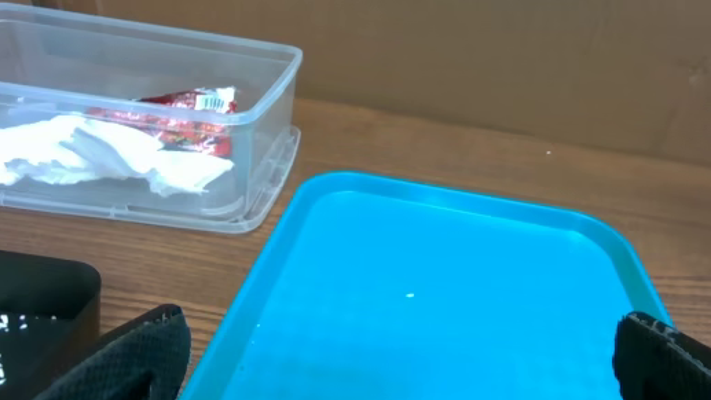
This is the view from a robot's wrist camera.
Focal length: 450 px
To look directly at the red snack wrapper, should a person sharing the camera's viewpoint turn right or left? Left
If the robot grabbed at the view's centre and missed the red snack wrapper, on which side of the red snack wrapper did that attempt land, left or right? Right
